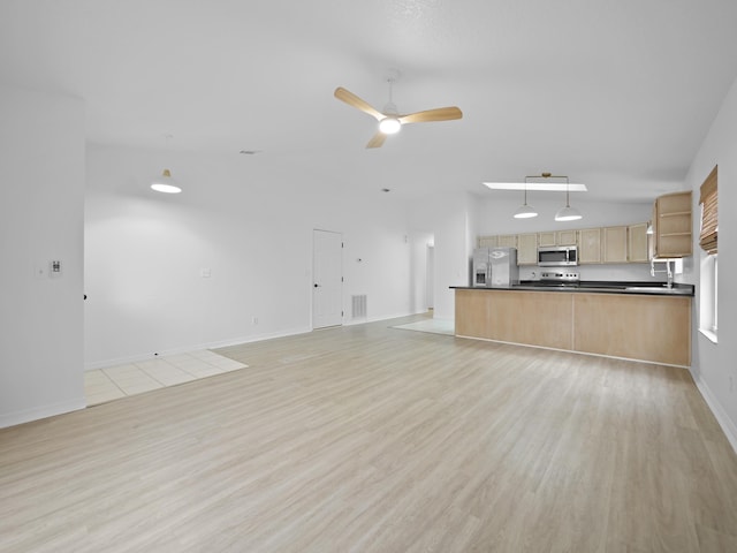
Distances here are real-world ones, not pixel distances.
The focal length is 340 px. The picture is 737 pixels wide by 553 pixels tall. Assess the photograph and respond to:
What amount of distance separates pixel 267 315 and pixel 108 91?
3.91 metres

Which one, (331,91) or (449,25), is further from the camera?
(331,91)

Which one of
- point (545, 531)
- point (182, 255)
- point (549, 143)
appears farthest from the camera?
point (182, 255)

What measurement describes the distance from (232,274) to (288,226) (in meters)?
1.41

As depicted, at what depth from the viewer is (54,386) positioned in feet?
9.54

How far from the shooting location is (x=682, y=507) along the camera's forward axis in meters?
1.71

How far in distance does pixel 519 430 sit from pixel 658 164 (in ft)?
13.2

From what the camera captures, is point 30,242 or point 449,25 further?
point 30,242

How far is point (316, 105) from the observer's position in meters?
3.43

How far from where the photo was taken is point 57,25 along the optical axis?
2.10 m

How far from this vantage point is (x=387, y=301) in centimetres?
866

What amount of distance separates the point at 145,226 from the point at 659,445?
5793 millimetres

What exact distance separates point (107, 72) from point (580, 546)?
163 inches

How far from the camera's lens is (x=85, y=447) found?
2.35 meters

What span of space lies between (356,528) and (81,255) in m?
3.21

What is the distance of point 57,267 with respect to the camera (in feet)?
9.63

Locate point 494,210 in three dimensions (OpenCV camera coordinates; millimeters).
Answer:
(3132, -1645, 8547)

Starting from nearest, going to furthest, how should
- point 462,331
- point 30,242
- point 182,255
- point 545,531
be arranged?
point 545,531 < point 30,242 < point 182,255 < point 462,331

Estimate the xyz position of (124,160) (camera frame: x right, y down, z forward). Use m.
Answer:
(-3.15, -1.50, 4.45)

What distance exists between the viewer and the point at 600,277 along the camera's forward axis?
734cm

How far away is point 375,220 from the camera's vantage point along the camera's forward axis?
830cm

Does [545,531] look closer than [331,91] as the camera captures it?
Yes

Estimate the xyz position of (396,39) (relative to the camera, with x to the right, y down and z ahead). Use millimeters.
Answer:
(190, -1592, 2314)
